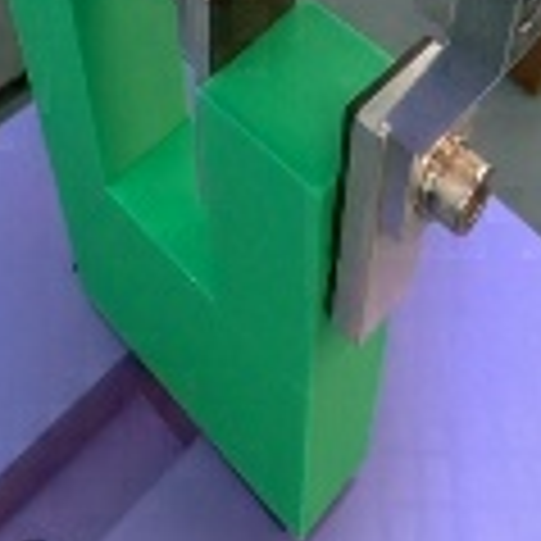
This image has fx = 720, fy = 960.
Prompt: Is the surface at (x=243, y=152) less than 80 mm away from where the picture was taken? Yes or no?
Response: No

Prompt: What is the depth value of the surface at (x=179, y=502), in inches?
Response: 8.1 in

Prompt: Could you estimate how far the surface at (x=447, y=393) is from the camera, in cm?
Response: 23.0 cm

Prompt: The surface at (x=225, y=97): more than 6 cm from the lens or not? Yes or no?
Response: Yes

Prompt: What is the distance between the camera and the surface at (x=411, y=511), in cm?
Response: 20.8 cm

